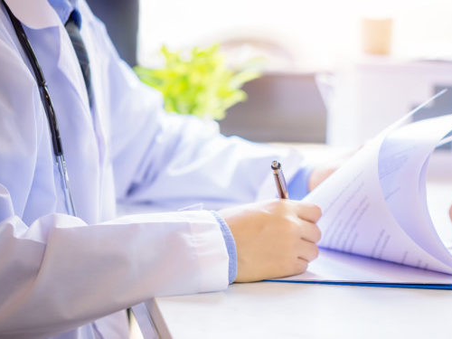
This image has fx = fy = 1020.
The estimated depth of the curled paper page at <387, 198> from the camera is 109.8 centimeters.
